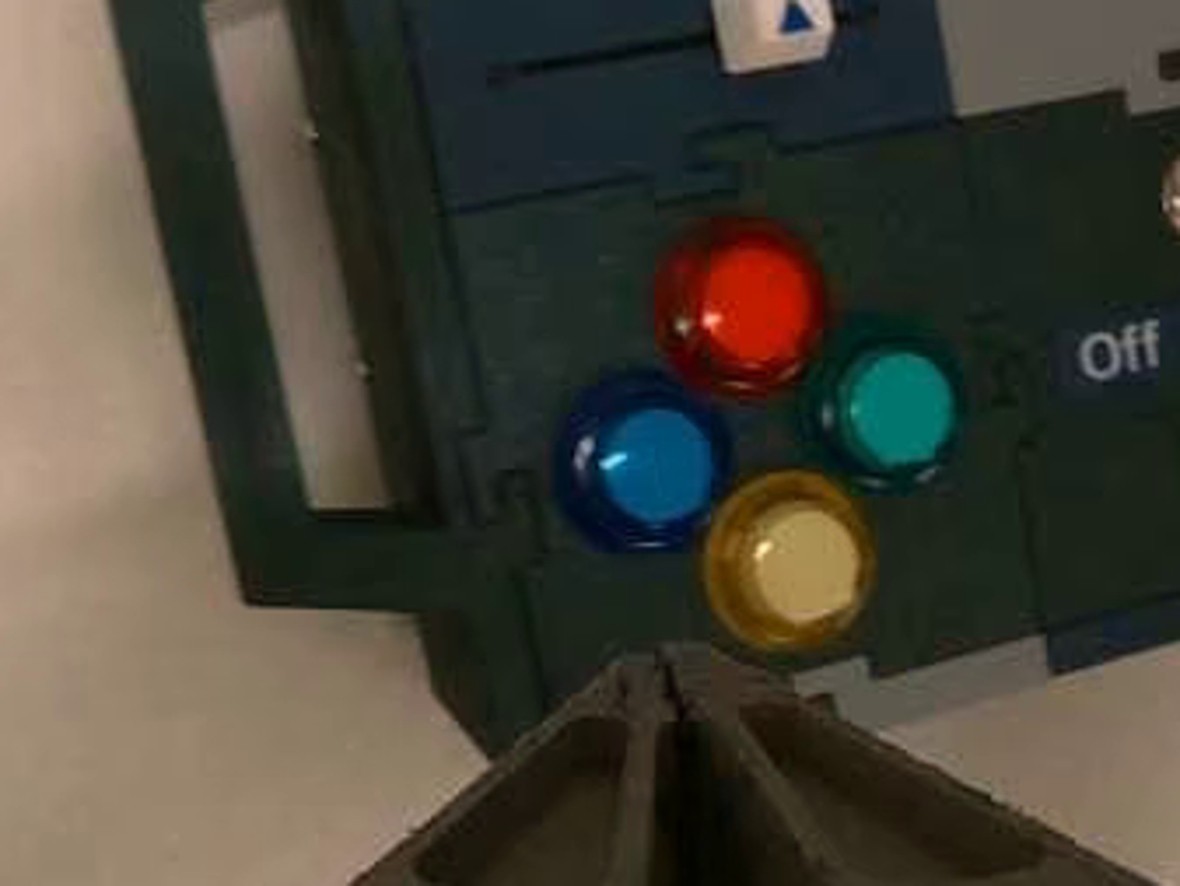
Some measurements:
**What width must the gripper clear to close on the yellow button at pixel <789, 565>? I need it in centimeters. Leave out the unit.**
3.1

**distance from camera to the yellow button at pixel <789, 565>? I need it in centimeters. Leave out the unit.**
26.9

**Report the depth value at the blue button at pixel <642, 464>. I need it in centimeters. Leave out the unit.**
26.1

